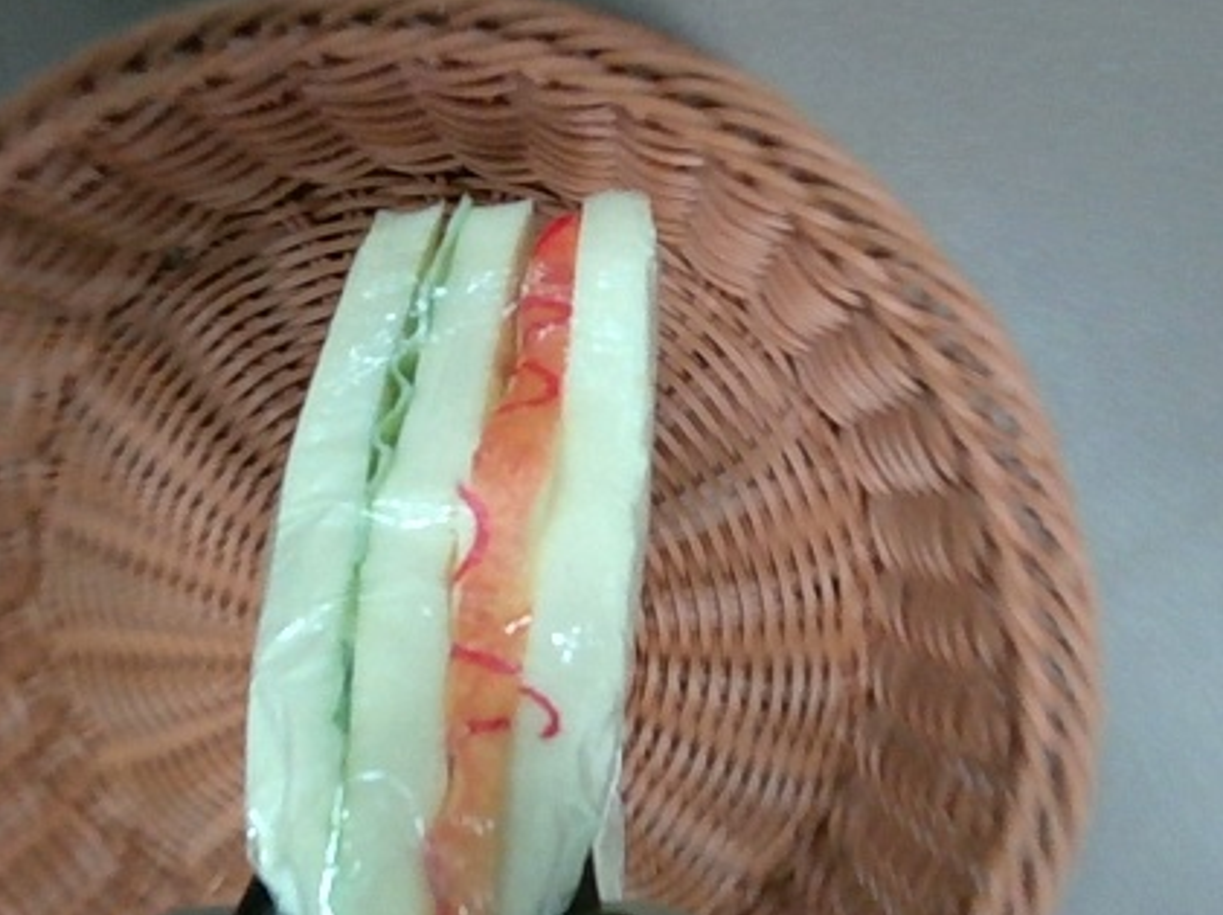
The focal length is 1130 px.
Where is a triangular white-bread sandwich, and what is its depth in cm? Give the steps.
Position in the image: (454, 646)
Opposite edges: (262, 615), (629, 654)
Size in the image = √((629 − 262)² + (654 − 615)²) = 369 px
True size ≈ 4.4 cm
Distance from the camera = focal length × true size ÷ size in the image = 1130 × 4.4 ÷ 369 = 13.5 cm
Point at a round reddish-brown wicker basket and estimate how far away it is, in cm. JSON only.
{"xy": [68, 358], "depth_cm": 26.3}
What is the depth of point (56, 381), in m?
0.263
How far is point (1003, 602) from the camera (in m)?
0.232
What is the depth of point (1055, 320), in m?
0.267
